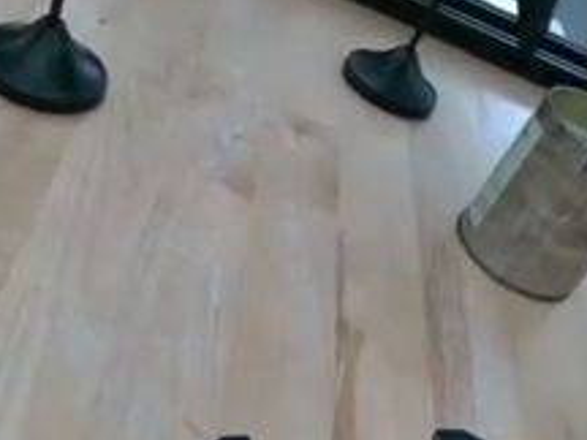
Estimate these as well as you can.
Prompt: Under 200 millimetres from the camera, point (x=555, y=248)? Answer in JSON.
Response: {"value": false}

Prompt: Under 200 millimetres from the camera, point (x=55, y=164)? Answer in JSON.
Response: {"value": false}

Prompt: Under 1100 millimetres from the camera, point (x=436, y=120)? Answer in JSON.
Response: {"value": true}

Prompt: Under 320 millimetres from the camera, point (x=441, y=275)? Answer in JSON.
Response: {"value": false}

